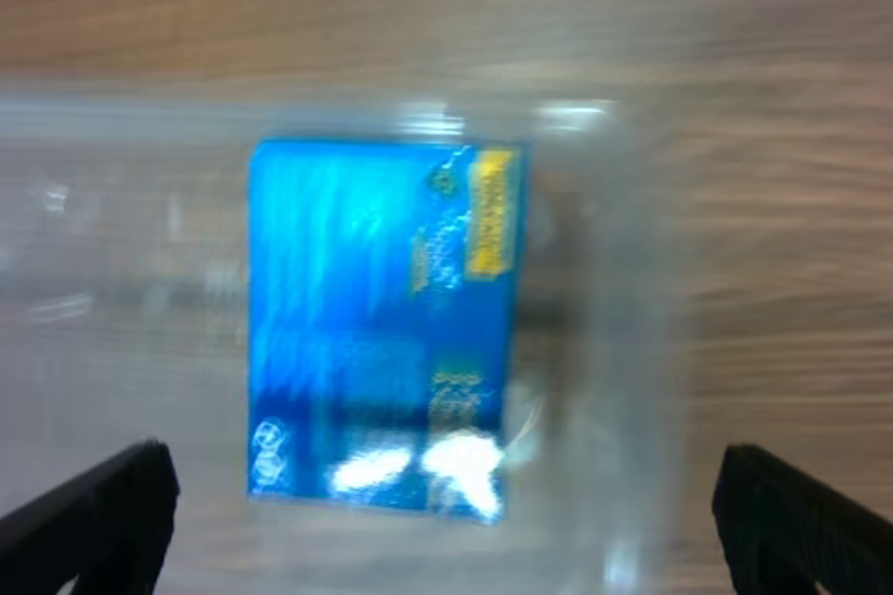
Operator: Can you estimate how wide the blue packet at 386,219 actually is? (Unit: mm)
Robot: roughly 75 mm
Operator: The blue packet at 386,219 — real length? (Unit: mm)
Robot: roughly 107 mm
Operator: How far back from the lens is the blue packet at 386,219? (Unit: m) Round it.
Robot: roughly 0.17 m
